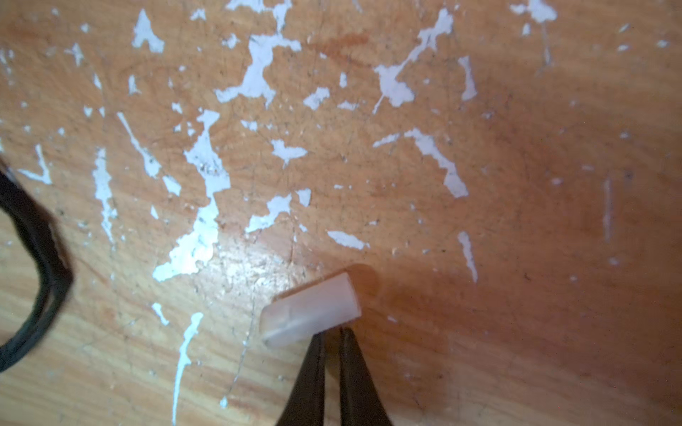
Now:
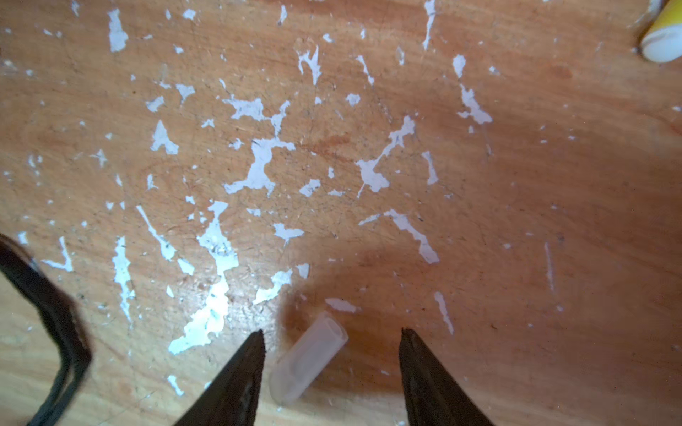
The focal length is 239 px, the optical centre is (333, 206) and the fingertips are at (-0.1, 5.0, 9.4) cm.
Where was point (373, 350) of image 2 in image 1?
[380, 293]
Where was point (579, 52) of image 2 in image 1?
out of view
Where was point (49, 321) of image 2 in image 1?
[26, 236]
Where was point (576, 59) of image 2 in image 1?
out of view
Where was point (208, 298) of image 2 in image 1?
[196, 222]
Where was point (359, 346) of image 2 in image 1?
[364, 287]
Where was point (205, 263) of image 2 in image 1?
[193, 182]
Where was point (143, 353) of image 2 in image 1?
[126, 278]
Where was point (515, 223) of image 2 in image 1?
[570, 154]
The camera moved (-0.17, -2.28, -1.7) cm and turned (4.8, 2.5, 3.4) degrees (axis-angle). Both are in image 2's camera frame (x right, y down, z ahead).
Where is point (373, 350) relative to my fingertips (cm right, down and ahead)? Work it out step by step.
In image 1: (380, 293)
Lens distortion: small, but non-square pixels can throw off triangulation
Depth: about 11.0 cm
Right of the camera: about 1.9 cm
Down from the camera: about 6.2 cm
Offset = (right, down, depth) - fingertips = (1.9, 6.2, 11.0) - (-0.1, 5.0, 9.4) = (2.0, 1.2, 1.6) cm
Would closing now pinch that exact spot? maybe
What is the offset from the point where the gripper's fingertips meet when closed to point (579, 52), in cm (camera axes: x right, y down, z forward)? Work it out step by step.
In image 1: out of view, so can't triangulate
Depth: about 11.0 cm
Right of the camera: about 11.4 cm
Down from the camera: about -6.6 cm
Offset = (right, down, depth) - fingertips = (11.4, -6.6, 11.0) - (-0.1, 5.0, 9.4) = (11.5, -11.6, 1.6) cm
Would closing now pinch that exact spot? no
